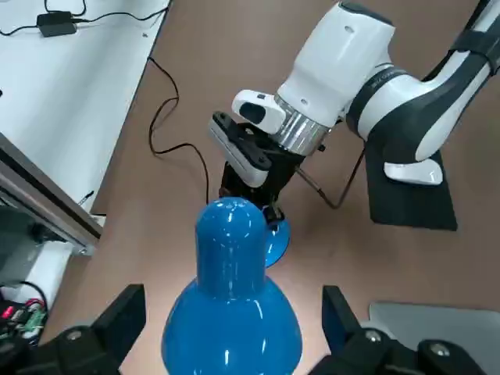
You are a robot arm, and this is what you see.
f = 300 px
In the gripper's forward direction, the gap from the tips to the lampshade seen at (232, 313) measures 0.7 centimetres.
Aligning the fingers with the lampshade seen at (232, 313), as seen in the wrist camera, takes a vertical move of 1.7 centimetres down.
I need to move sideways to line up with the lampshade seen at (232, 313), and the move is 0.2 centimetres to the left.
